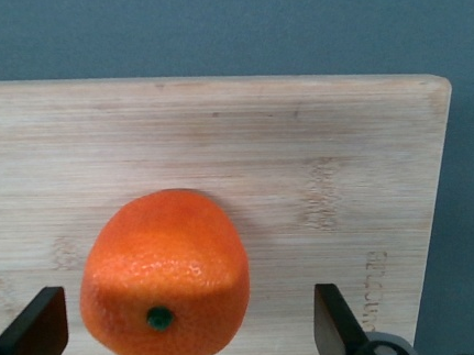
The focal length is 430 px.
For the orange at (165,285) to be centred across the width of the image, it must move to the right.
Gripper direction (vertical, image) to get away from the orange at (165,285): down.
